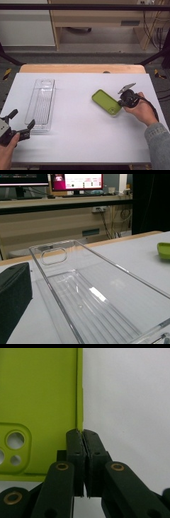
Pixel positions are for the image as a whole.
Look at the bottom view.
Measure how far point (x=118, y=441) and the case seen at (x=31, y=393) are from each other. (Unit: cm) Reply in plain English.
The 3D distance between point (x=118, y=441) and the case seen at (x=31, y=393) comes to 8.9 cm.

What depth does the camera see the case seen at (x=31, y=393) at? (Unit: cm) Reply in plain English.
From the lens, the case seen at (x=31, y=393) is about 9.9 cm away.

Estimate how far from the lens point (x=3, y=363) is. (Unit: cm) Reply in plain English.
Point (x=3, y=363) appears at a camera distance of 10.2 cm.

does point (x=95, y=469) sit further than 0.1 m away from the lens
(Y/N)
N

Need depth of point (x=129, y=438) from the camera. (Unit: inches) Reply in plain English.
The distance between the lens and point (x=129, y=438) is 6.0 in.

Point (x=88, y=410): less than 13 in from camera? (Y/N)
Y

